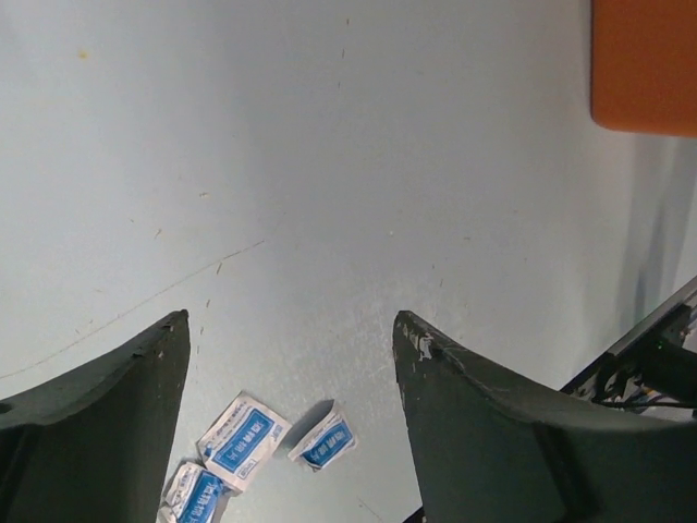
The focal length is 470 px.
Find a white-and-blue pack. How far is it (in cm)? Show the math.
Pixel: (239, 444)
Opposite edges: (215, 474), (267, 407)
Size in pixels = sqrt((267 - 215)**2 + (474 - 407)**2) = 85 px
Real size ~ 5.0 cm
Distance = focal length * real size / size in pixels = 470 * 5.0 / 85 = 27.6 cm
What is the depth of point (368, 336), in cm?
31.8
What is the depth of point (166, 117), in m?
0.206
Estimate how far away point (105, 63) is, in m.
0.188
